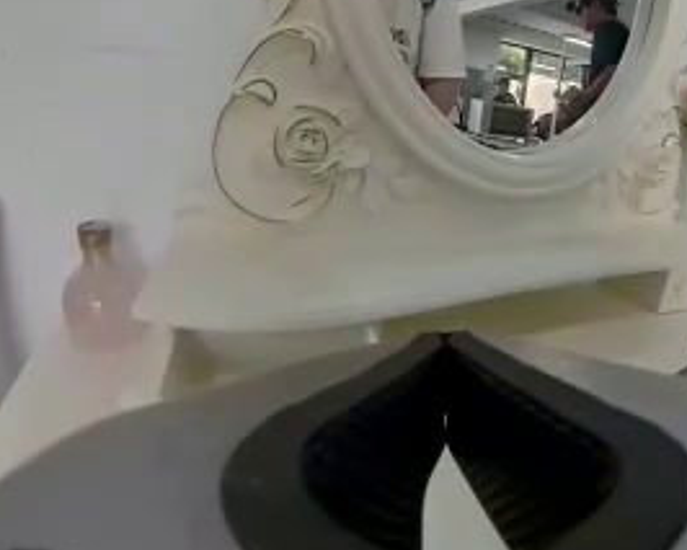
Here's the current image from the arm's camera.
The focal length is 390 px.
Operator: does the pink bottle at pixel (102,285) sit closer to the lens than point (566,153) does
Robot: yes
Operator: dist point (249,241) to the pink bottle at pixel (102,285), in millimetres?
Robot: 140
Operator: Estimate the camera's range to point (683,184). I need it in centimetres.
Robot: 49.3
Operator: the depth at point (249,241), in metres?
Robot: 0.380
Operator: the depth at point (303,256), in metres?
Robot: 0.360
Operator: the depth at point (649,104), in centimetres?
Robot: 40.1
